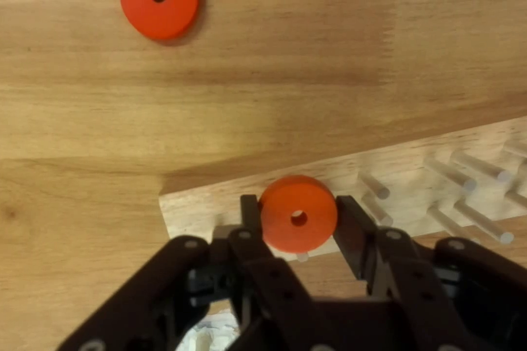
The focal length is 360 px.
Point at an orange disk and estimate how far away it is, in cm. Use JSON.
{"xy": [298, 203], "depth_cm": 15.7}
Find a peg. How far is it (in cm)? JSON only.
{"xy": [450, 173], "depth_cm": 17.5}
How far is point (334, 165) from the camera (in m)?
0.18
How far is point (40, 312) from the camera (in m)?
0.22
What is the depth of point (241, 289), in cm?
10.8
